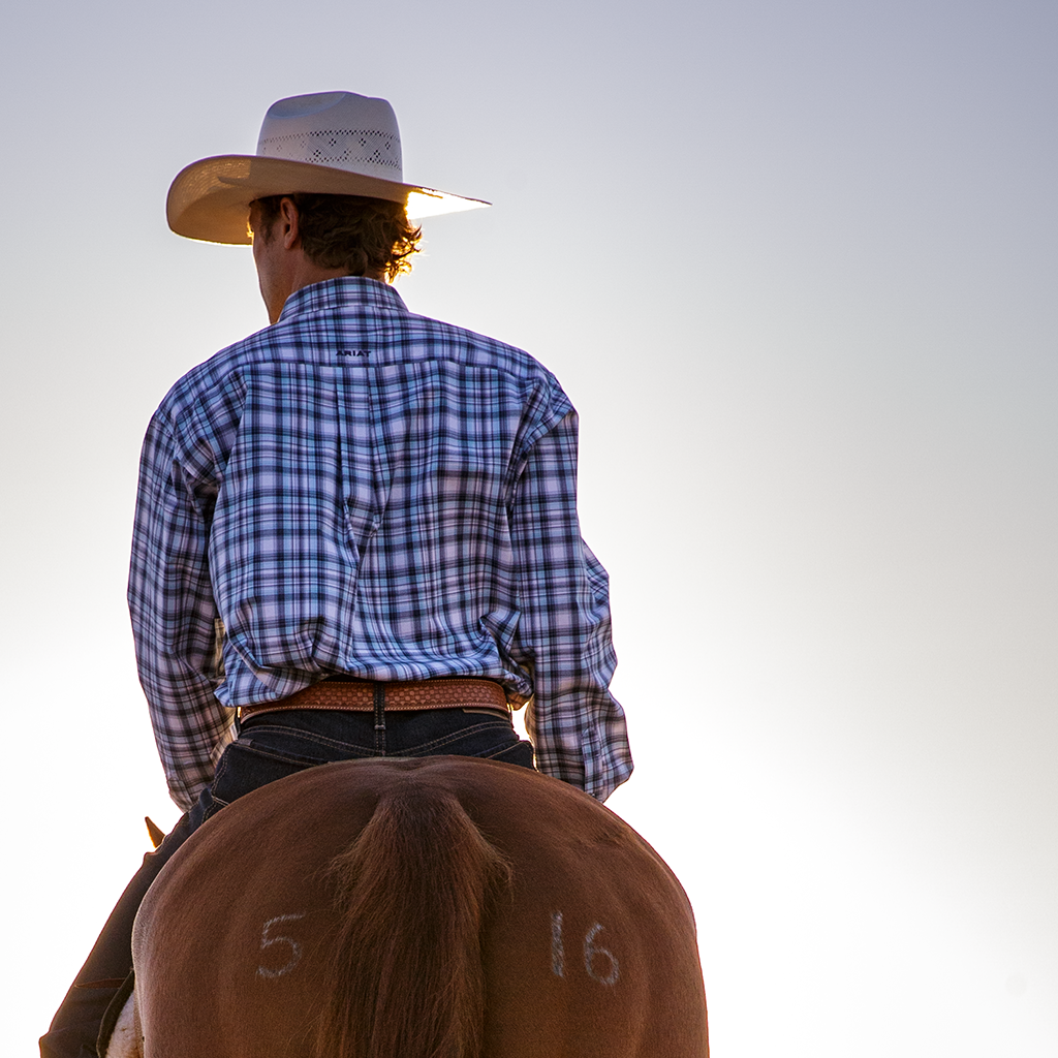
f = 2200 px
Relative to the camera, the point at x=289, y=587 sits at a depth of 223.8 cm.
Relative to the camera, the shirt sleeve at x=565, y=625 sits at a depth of 236.4 cm.
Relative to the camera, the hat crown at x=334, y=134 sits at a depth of 256.5 cm.
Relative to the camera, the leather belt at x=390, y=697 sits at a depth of 223.5 cm.
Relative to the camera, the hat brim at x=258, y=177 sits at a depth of 260.9 cm.
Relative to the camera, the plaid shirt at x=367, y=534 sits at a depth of 230.0 cm.
